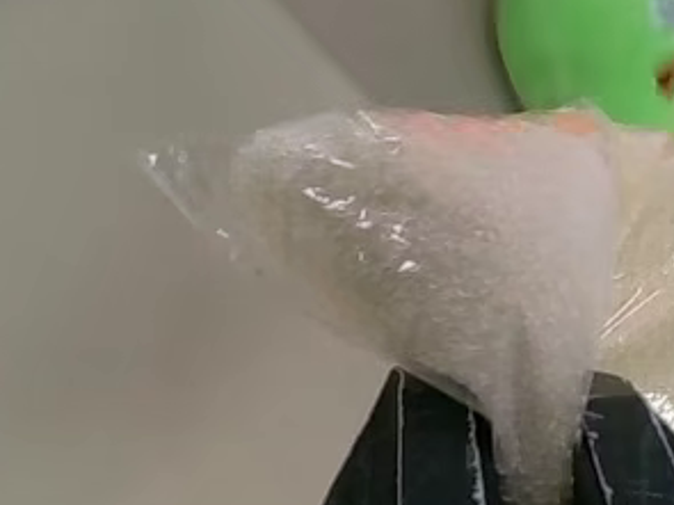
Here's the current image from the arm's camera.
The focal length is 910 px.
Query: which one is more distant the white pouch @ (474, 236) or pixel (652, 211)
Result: Pixel (652, 211)
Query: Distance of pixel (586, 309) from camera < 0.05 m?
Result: No
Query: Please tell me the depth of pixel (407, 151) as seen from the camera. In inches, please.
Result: About 4 in
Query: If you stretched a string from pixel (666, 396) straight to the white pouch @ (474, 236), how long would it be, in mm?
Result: About 55 mm
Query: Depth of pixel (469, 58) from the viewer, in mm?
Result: About 272 mm
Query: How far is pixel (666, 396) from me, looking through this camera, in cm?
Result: About 12 cm
